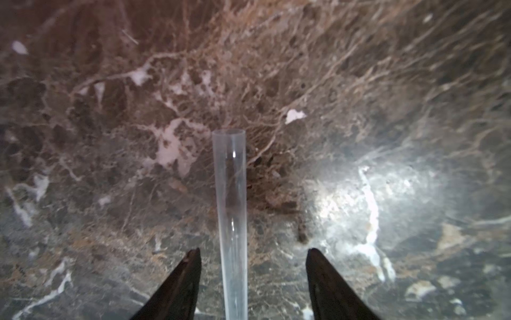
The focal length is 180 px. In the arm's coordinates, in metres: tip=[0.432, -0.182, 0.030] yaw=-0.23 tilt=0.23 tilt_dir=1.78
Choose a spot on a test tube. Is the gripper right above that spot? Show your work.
Test tube: pixel (229, 151)
Going straight down, the gripper lands at: (253, 242)
Error right in the picture ≈ -0.011 m
Error up in the picture ≈ 0.052 m
Picture right, in the arm's axes = (cos(yaw), sin(yaw)) = (cos(-0.23), sin(-0.23)) = (0.974, -0.228)
Picture up, in the arm's axes = (-sin(yaw), cos(yaw)) = (0.228, 0.974)
Move = error right * picture right + error up * picture up = -0.011 * (0.974, -0.228) + 0.052 * (0.228, 0.974) = (0.001, 0.053) m
New position = tip + move = (0.432, -0.182) + (0.001, 0.053) = (0.433, -0.129) m
Length of the move = sqrt(0.001^2 + 0.053^2) = 0.053 m
Lined up (within 0.02 m)? 0.053 >= 0.02, so no
